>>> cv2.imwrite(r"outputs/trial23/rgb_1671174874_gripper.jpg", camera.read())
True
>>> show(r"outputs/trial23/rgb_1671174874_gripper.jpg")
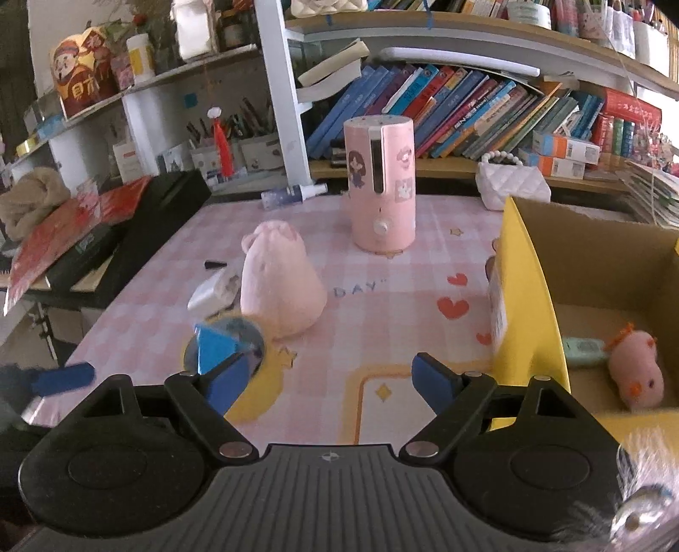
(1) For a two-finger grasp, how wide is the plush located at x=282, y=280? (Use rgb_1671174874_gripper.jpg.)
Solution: 2.9 inches
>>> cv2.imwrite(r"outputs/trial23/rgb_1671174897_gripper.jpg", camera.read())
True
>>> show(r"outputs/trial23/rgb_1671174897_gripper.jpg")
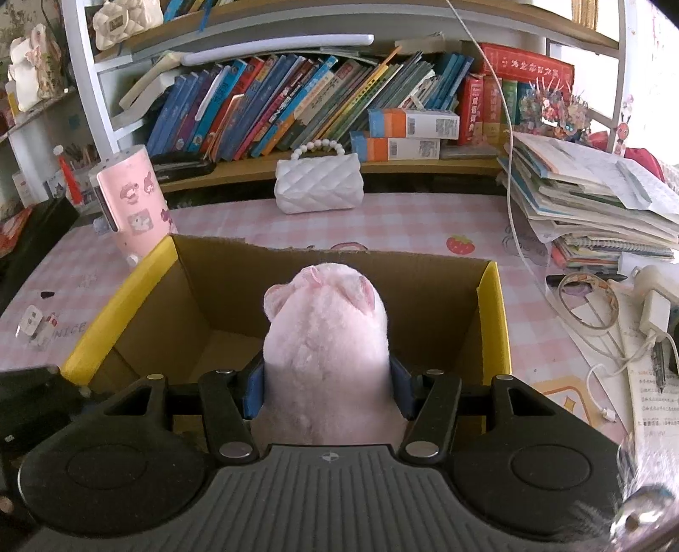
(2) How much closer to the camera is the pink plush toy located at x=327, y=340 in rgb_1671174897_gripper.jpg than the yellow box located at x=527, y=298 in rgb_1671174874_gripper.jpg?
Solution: 3.0 inches
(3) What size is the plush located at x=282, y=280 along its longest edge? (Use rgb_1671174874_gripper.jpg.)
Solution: 4.1 inches
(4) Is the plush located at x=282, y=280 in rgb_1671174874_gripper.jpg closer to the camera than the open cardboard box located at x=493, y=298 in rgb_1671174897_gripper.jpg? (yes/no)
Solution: No
